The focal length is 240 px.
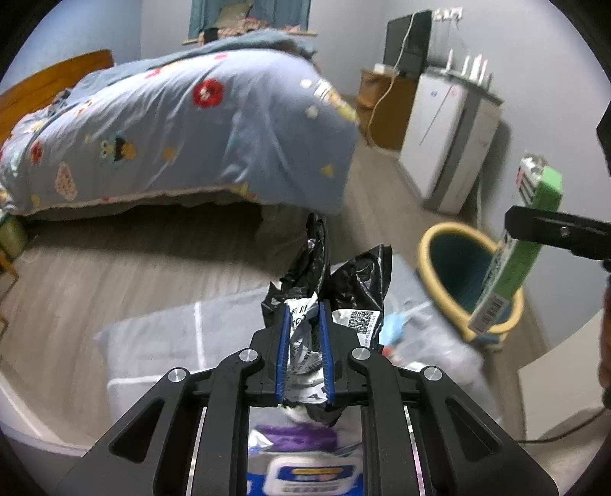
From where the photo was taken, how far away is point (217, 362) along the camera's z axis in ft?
0.863

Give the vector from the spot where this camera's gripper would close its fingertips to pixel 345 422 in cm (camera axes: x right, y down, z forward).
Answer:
(4.5, 15.8, 8.2)

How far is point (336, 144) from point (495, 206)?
0.782 m

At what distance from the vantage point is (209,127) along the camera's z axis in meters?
0.448

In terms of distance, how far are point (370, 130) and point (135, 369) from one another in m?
1.531

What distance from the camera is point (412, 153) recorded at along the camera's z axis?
3.223 feet

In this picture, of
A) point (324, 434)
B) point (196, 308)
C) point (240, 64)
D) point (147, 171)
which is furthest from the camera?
point (147, 171)

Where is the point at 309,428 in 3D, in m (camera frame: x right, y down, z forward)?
(0.004, 0.191, 0.203)

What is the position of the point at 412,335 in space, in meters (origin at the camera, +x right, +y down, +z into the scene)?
(0.155, 0.122, 0.304)

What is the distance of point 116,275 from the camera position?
574mm

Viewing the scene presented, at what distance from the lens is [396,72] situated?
0.992 metres

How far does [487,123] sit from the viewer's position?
0.597 meters

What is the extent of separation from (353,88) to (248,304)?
302.6 cm

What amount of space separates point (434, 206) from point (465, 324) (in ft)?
2.564

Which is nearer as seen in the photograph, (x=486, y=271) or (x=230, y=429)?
(x=230, y=429)

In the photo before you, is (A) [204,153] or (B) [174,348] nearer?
(B) [174,348]

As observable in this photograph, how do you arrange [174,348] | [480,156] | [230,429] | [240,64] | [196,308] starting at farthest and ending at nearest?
[480,156] > [240,64] > [196,308] > [174,348] > [230,429]

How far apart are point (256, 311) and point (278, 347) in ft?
0.795

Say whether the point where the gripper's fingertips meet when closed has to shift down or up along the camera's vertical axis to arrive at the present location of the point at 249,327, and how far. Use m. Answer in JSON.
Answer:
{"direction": "down", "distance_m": 0.068}

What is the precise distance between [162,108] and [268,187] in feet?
1.128

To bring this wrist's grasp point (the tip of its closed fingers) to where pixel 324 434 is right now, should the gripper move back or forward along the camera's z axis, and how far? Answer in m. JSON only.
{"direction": "forward", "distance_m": 0.067}

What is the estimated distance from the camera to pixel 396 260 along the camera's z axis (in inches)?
15.68

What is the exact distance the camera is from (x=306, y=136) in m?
0.462

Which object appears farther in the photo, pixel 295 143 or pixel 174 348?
pixel 295 143

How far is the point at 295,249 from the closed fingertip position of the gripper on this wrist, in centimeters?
58.5

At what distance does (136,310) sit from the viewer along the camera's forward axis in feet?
1.686

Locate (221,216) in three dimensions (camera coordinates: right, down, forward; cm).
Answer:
(-29.7, -12.3, 78.6)
